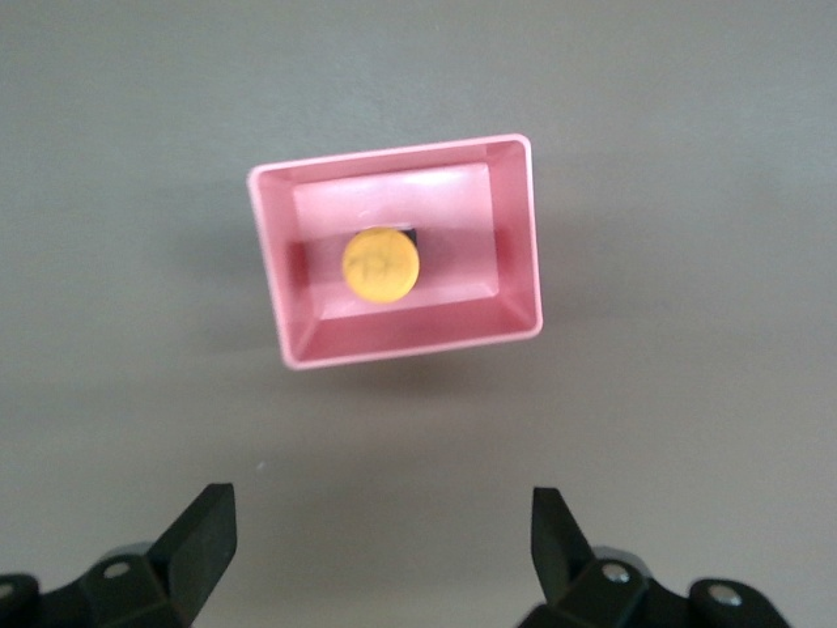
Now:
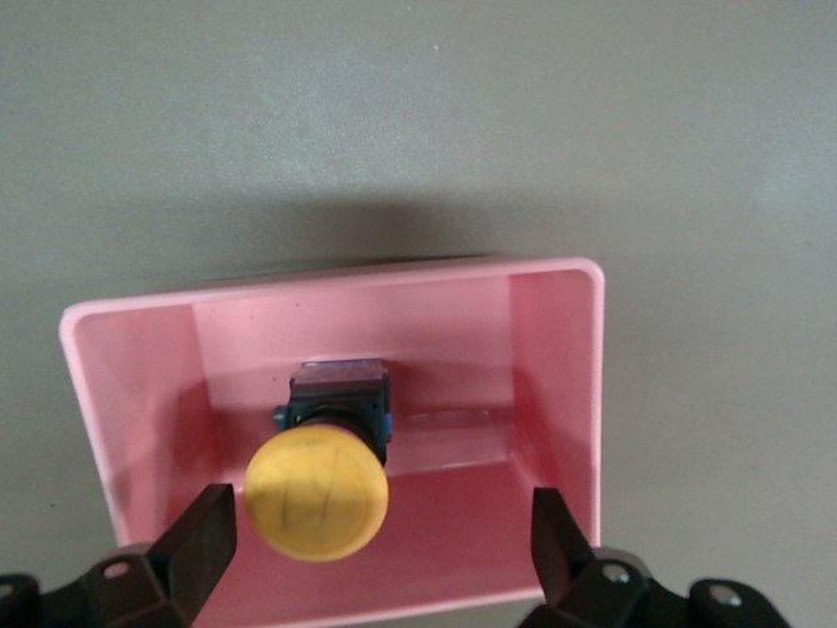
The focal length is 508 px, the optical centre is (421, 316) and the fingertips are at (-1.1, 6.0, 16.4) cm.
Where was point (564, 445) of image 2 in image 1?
[519, 255]
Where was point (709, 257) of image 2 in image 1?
[617, 154]
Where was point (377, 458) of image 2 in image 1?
[411, 245]
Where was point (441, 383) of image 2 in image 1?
[448, 245]
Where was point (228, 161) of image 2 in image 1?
[315, 104]
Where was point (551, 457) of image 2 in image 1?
[516, 273]
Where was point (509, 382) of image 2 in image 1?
[492, 241]
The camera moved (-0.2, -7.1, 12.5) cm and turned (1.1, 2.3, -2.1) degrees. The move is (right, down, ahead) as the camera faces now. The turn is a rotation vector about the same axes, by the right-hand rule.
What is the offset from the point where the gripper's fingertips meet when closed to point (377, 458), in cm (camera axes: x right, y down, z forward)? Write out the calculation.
Match in image 1: (411, 245)
Lens distortion: small
Corrected for the turn = (411, 245) rotated by (-1.1, -2.3, 2.1) degrees = (393, 254)
Parallax in y = 254 − 458 = -204 px
Pixels from centre = 254 − 316 = -62 px
Depth = (focal length × move down − pixels from centre × move ahead) / parallax = (508 × (-7.1) − (-62) × 12.5) / (-204) = (-3606.8 − (-775)) / (-204) = -2831.8 / (-204) = 13.9 cm
Right of the camera = (x − centre x) × depth / focal length = (377 − 421) × 13.9 / 508 = -1.2 cm
Down from the camera = (y − centre y) × depth / focal length = (458 − 316) × 13.9 / 508 = 3.9 cm
From the fingertips = (right, down, depth) − fingertips = (-1.2, 3.9, 13.9) − (-1.1, 6.0, 16.4) = (-0.1, -2.1, -2.5) cm
Between the fingers? no
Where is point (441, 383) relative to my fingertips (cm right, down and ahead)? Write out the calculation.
Match in image 1: (448, 245)
Lens distortion: small
Corrected for the turn = (448, 245) rotated by (-1.1, -2.3, 2.1) degrees = (430, 256)
Parallax in y = 256 − 383 = -127 px
Pixels from centre = 256 − 316 = -60 px
Depth = (focal length × move down − pixels from centre × move ahead) / parallax = (508 × (-7.1) − (-60) × 12.5) / (-127) = (-3606.8 − (-750)) / (-127) = -2856.8 / (-127) = 22.5 cm
Right of the camera = (x − centre x) × depth / focal length = (441 − 421) × 22.5 / 508 = 0.9 cm
Down from the camera = (y − centre y) × depth / focal length = (383 − 316) × 22.5 / 508 = 3.0 cm
From the fingertips = (right, down, depth) − fingertips = (0.9, 3.0, 22.5) − (-1.1, 6.0, 16.4) = (2.0, -3.0, 6.1) cm
Between the fingers? no
